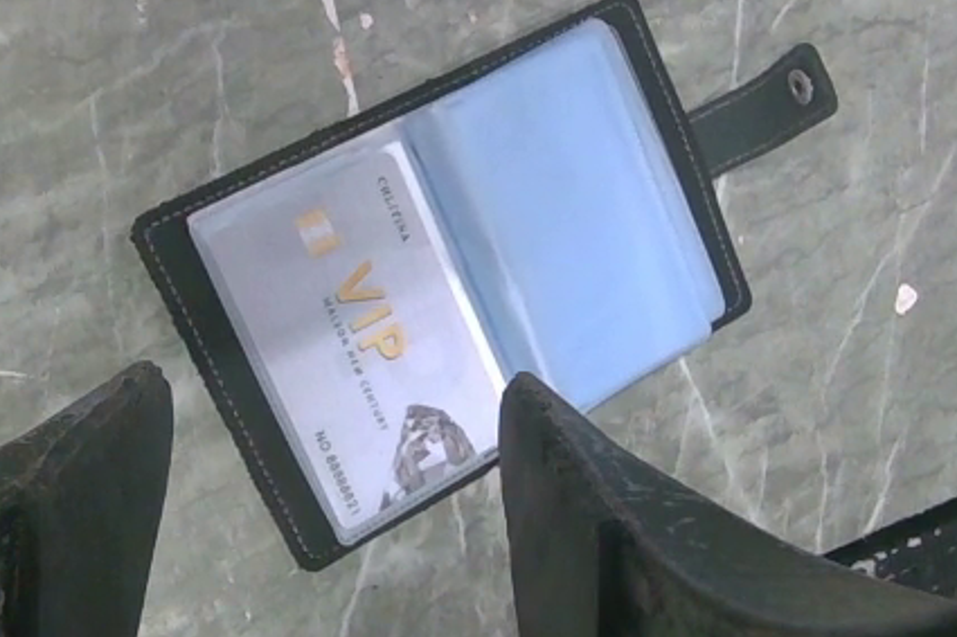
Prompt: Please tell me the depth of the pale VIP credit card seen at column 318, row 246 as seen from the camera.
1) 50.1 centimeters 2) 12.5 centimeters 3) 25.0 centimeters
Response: 3

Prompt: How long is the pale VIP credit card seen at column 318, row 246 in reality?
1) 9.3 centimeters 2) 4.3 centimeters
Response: 1

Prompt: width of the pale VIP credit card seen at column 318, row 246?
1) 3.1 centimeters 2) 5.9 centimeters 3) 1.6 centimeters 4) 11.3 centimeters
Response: 2

